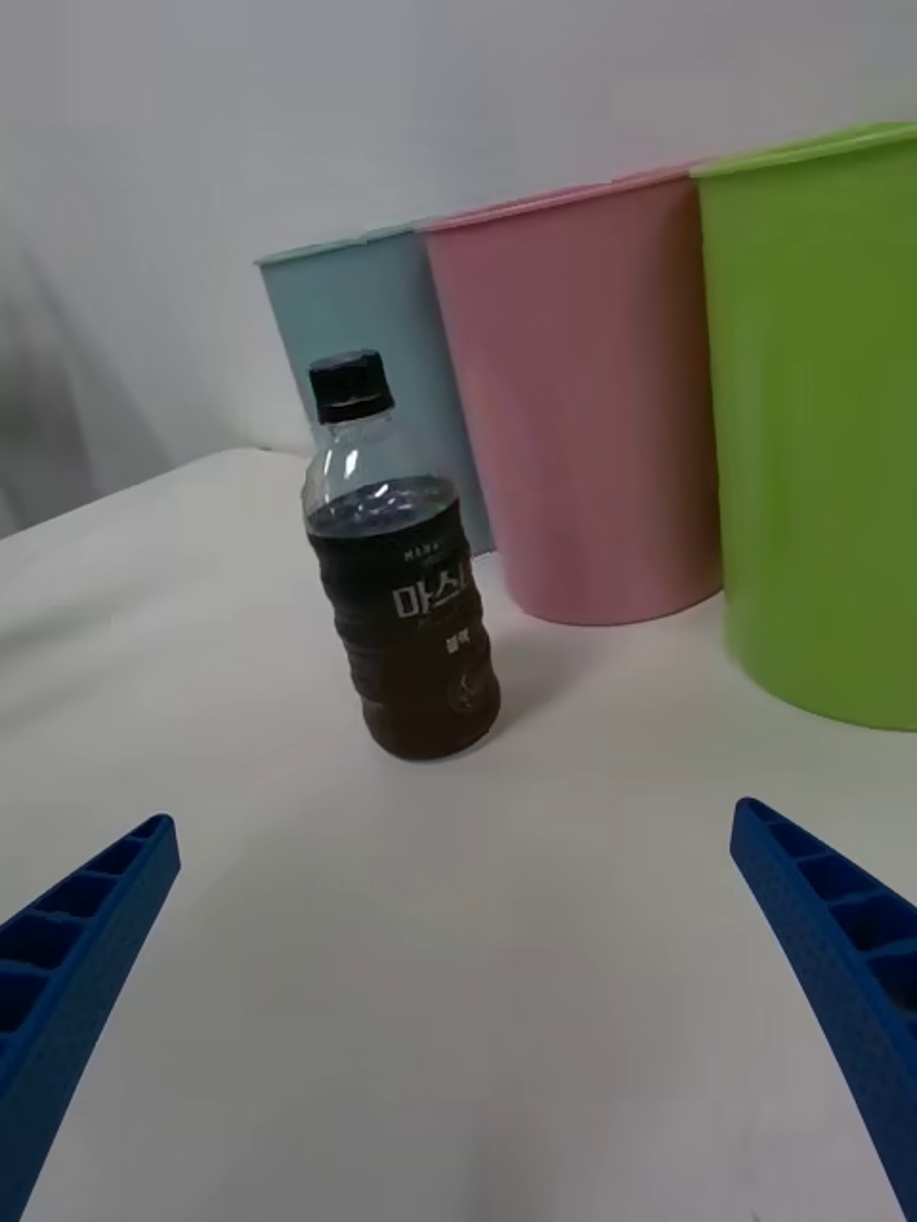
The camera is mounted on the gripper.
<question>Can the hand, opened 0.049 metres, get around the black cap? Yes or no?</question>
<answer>yes</answer>
